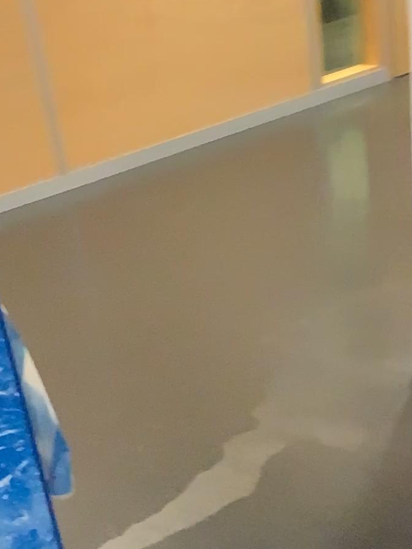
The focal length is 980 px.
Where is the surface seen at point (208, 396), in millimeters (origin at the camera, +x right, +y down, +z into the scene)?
(7, 348, 2780)

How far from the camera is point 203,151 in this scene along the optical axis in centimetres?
507

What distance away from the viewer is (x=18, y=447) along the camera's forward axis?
163 cm

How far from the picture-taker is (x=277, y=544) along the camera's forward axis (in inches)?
84.0

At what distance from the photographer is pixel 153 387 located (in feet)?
9.38

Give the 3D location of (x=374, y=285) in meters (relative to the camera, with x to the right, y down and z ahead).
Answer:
(0.56, 0.04, 3.34)

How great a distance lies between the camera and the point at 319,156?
472cm

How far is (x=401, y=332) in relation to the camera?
9.87 feet

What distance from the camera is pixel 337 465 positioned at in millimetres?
2389

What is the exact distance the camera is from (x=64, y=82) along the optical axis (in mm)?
4788

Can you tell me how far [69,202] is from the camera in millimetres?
4575
